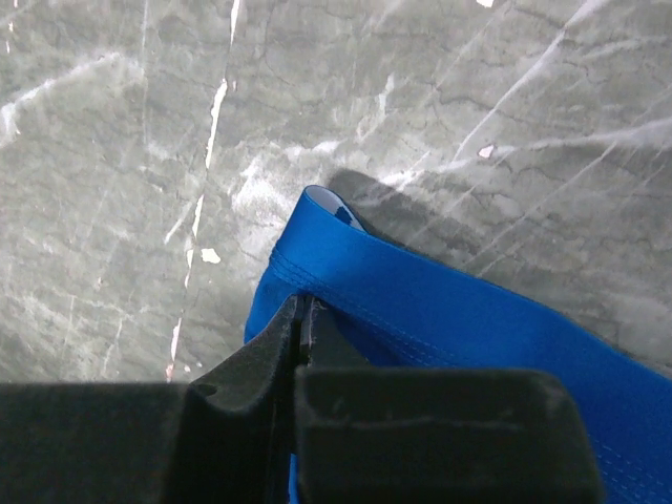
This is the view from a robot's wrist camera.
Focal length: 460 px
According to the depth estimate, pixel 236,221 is 0.160 m from the camera.
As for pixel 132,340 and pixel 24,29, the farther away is pixel 132,340.
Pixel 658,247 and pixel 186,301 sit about 0.160 m from each other.
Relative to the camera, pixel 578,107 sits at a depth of 0.105 m.
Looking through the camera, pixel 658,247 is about 0.107 m away.
